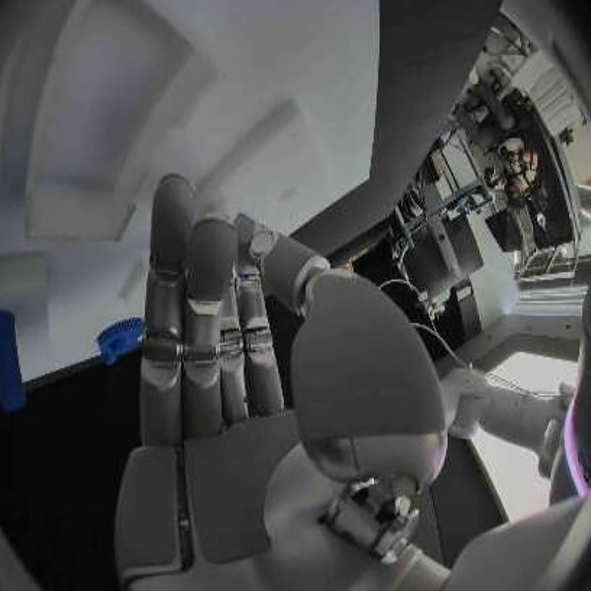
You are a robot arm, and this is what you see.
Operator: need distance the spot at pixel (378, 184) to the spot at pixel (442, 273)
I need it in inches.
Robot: 42.4 inches
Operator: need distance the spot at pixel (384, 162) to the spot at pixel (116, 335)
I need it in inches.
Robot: 13.6 inches
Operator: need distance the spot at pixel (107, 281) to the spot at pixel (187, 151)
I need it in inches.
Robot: 4.0 inches
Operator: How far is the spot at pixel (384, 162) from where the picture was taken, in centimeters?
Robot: 20.2 centimeters
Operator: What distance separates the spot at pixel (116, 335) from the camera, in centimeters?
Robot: 15.5 centimeters
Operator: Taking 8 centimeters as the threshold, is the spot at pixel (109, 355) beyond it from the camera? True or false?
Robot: true
